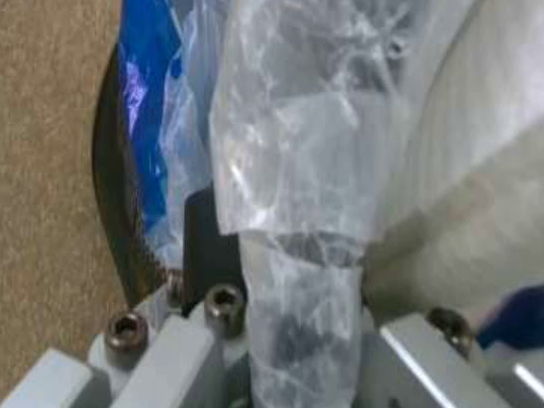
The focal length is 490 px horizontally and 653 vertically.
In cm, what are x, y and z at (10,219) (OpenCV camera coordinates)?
(-18.0, 0.8, 31.7)

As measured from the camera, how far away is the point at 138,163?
0.17m

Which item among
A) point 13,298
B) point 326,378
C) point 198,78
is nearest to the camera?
point 326,378

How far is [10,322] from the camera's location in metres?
0.30

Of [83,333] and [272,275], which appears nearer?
[272,275]

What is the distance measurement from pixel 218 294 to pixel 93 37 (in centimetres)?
32.6

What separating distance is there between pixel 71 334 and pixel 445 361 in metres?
0.29

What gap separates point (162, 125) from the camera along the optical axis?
0.533ft

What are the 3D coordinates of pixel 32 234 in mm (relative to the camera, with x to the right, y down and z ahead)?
(-166, 16, 323)

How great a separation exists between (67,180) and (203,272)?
265 millimetres

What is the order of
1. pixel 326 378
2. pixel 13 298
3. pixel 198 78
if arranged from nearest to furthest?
pixel 326 378 < pixel 198 78 < pixel 13 298

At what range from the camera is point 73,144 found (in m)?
0.35

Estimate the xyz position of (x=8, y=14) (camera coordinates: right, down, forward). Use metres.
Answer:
(-0.201, -0.109, 0.348)

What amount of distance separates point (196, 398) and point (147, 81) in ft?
0.35

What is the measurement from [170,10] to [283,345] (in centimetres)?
10.1

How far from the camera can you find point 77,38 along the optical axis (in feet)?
1.22

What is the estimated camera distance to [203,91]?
146 mm

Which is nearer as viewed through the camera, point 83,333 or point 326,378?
point 326,378

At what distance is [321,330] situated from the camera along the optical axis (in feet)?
0.30

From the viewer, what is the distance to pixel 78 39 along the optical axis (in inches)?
14.63

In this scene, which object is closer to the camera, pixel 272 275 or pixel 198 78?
pixel 272 275

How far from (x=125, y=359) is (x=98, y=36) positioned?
0.33 metres

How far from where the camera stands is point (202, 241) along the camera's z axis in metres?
0.12
